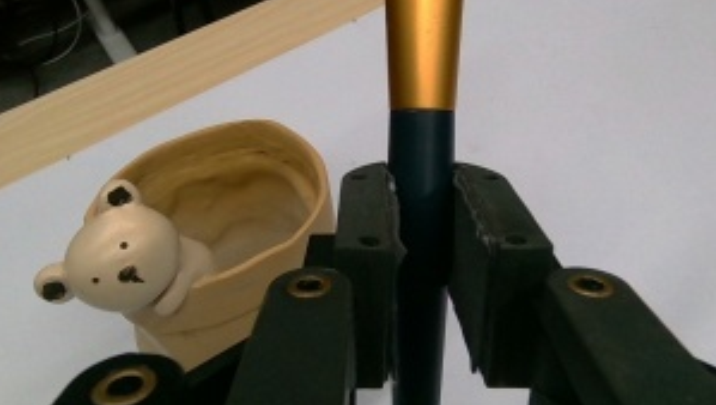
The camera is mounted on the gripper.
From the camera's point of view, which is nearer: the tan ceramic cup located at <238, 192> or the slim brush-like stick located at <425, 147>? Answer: the slim brush-like stick
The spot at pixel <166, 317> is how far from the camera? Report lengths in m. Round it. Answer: Looks like 0.15 m.
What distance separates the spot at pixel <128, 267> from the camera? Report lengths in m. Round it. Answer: It's roughly 0.13 m from the lens.
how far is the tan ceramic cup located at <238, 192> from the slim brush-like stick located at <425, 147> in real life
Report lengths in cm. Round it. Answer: roughly 13 cm
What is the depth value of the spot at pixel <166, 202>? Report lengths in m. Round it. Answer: About 0.19 m.
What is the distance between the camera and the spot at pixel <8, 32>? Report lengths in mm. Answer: Looks like 1581 mm.
